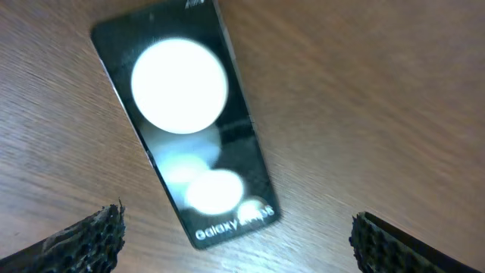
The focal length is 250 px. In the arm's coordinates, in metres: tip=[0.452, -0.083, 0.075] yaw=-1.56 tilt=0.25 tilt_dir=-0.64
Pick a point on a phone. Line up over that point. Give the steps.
Phone: pixel (164, 48)
Where the gripper would land: (224, 157)
Offset right in the image ≈ -0.034 m
Offset up in the image ≈ 0.069 m
Image right, in the arm's axes = (cos(yaw), sin(yaw)) = (cos(-1.56), sin(-1.56)) = (0.011, -1.000)
Image up, in the arm's axes = (-sin(yaw), cos(yaw)) = (1.000, 0.011)
Move = offset right * image right + offset up * image up = -0.034 * (0.011, -1.000) + 0.069 * (1.000, 0.011) = (0.069, 0.035) m
New position = tip + move = (0.452, -0.083) + (0.069, 0.035) = (0.521, -0.048) m
Distance to move = sqrt(0.069^2 + 0.035^2) = 0.077 m
Lined up before the move (within 0.02 m)? 0.077 >= 0.02, so no
